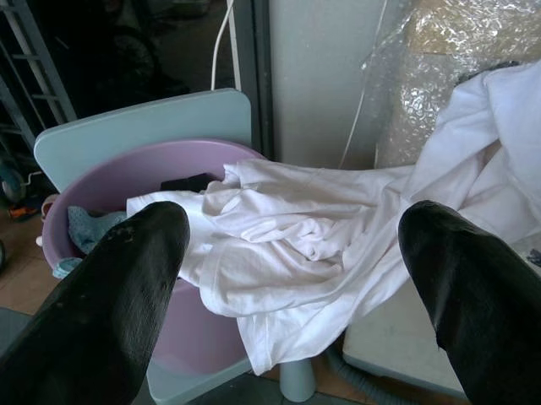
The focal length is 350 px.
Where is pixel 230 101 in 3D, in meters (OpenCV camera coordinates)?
(-0.079, -0.184, 0.631)

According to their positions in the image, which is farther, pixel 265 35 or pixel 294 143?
pixel 294 143

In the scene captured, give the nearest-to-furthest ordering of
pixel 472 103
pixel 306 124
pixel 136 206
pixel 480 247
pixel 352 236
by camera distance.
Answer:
1. pixel 480 247
2. pixel 472 103
3. pixel 352 236
4. pixel 136 206
5. pixel 306 124

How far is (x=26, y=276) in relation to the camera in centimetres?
106.6

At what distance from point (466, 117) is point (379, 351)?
1.930 feet

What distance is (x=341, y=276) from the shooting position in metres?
0.34

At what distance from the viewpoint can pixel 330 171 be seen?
467 millimetres

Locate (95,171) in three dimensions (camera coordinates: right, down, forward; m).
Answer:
(-0.275, -0.046, 0.527)

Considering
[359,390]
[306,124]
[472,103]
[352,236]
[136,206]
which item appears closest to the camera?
[472,103]

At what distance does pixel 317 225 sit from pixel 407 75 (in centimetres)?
19.2

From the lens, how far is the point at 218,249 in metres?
0.38

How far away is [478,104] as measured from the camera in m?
0.31

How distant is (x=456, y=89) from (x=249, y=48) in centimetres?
67.0

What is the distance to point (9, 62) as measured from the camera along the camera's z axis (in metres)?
1.09

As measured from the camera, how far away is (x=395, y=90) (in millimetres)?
400

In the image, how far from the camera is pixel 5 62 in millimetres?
1084

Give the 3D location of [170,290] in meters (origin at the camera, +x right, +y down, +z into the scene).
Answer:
(-0.028, 0.024, 0.092)

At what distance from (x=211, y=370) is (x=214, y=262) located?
290mm

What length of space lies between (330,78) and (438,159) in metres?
0.67

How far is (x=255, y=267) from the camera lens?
364 millimetres

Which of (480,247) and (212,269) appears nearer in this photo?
(480,247)

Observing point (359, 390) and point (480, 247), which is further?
point (359, 390)

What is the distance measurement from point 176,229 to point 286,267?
283 millimetres
